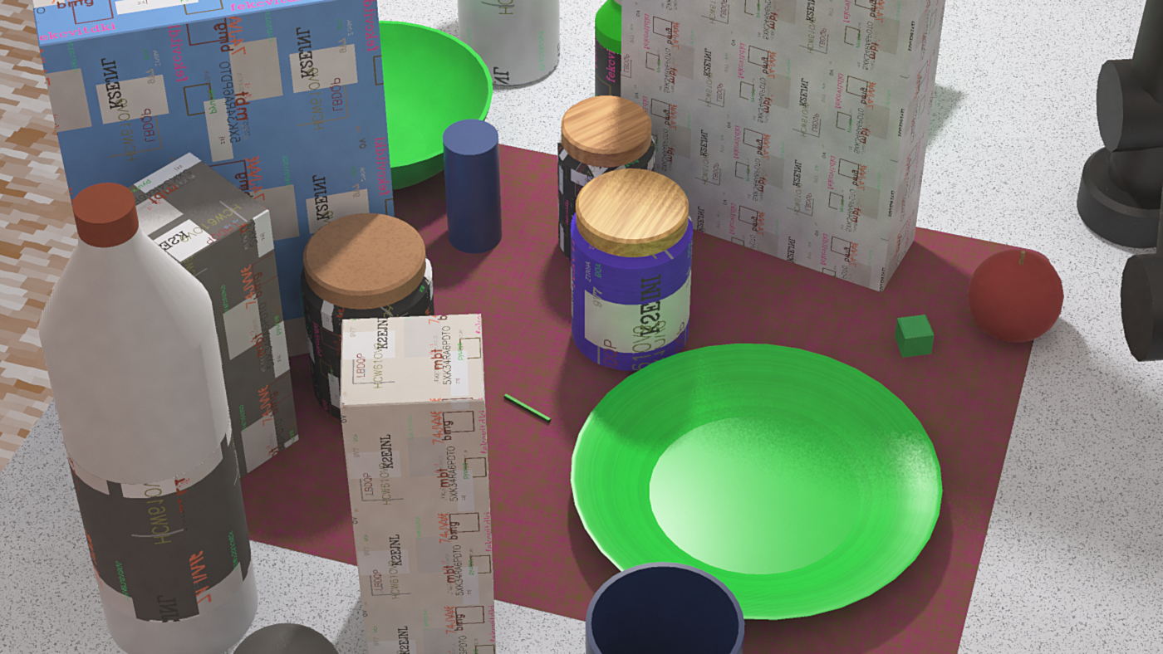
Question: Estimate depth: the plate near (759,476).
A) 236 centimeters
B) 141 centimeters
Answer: B) 141 centimeters

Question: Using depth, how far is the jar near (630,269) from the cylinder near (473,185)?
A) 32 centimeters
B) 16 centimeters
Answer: B) 16 centimeters

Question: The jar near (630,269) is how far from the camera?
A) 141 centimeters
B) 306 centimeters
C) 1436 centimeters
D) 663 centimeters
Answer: A) 141 centimeters

